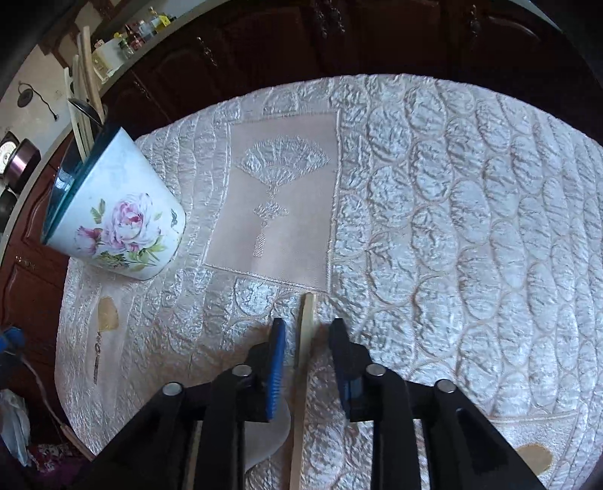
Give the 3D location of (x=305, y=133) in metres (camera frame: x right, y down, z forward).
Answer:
(0.001, -0.102, 0.156)

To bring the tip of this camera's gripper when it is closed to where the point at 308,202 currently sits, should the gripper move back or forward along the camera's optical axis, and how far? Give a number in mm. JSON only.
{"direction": "forward", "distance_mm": 28}

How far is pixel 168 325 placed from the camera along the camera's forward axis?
158 mm

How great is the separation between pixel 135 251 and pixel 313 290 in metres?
0.146

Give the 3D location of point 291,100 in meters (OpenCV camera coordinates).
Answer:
(-0.010, -0.136, 0.153)

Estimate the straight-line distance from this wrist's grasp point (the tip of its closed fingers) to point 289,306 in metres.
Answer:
0.019

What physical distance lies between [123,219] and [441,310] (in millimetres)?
216

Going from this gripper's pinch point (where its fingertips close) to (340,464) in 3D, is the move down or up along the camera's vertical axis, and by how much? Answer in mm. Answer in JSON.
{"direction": "down", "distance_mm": 70}

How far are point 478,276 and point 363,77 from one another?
0.555 ft

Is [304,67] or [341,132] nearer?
[341,132]

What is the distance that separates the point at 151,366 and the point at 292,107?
0.238 m

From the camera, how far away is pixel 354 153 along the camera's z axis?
146mm

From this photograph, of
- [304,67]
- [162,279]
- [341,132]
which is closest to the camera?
[341,132]

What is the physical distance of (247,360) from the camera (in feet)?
0.283

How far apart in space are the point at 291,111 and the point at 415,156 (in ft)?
0.330

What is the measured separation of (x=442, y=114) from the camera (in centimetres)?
11.7

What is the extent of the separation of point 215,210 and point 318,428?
17.9 centimetres

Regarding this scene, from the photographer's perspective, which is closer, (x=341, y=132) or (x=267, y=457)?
(x=267, y=457)

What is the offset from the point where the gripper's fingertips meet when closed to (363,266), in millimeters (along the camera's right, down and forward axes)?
(34, -38, 4)

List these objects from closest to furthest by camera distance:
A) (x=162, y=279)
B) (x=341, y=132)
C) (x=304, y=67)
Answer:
(x=341, y=132)
(x=162, y=279)
(x=304, y=67)

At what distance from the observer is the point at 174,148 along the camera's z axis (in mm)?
204

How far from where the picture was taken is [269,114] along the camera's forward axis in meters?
0.161

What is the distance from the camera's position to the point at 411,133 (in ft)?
0.421

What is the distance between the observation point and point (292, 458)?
0.100 meters

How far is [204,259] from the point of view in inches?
6.70

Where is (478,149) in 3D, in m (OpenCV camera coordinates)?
(0.122, -0.082, 0.112)

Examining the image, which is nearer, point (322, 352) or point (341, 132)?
point (322, 352)
